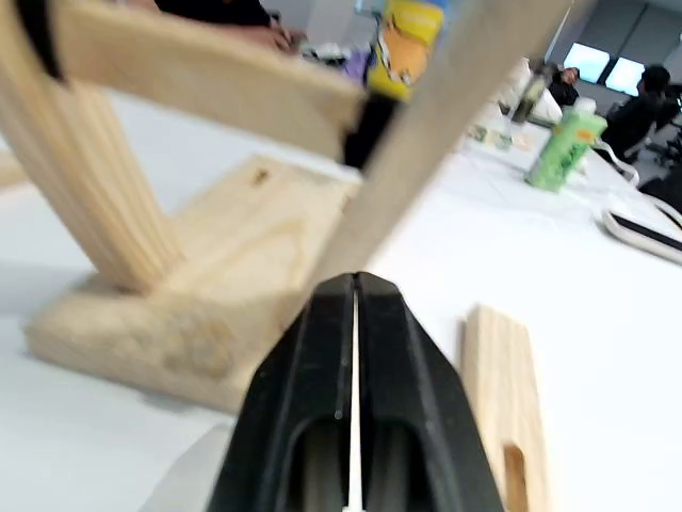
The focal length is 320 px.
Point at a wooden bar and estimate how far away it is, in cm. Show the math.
Pixel: (62, 130)
Edges: (27, 174), (116, 119)
Size in the image = sqrt((116 - 27)**2 + (174 - 119)**2) = 105 px
Real size ~ 3.6 cm
Distance = focal length * real size / size in the image = 320 * 3.6 / 105 = 11.0 cm
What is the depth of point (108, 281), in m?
0.157
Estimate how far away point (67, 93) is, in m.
0.099
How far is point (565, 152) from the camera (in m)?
0.490
